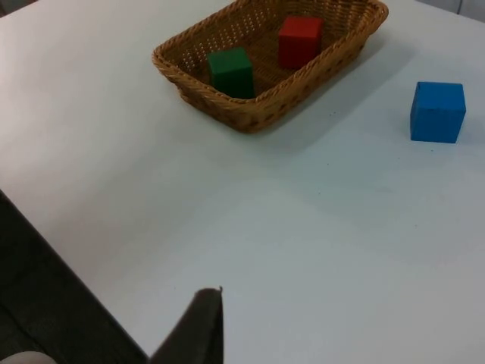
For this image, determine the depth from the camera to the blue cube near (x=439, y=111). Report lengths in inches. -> ~20.1 in
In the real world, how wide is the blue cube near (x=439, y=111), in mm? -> ~57 mm
